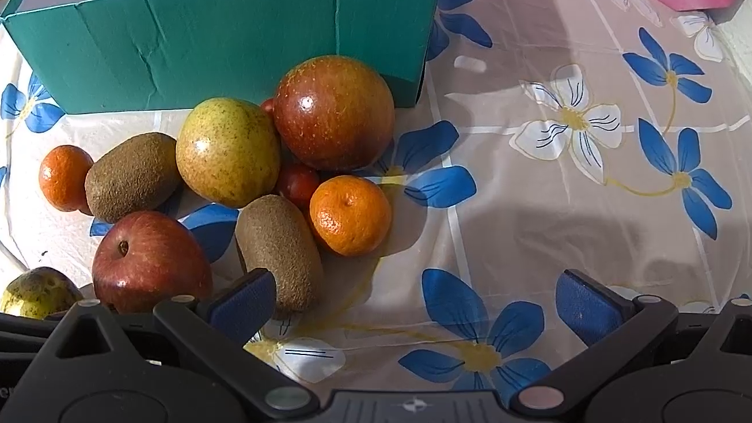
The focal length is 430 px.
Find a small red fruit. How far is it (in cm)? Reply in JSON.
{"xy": [298, 179], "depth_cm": 23.7}
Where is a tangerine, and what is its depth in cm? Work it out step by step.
Location: (349, 211)
Edges: (312, 196), (386, 233)
Size in pixels = √((386 − 312)² + (233 − 196)²) = 83 px
True size ≈ 4.4 cm
Depth = focal length × true size / size in pixels = 430 × 4.4 / 83 = 22.8 cm
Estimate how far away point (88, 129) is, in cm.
25.4
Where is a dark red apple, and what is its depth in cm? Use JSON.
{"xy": [148, 260], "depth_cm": 16.8}
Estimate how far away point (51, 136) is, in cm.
24.7
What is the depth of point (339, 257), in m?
0.238
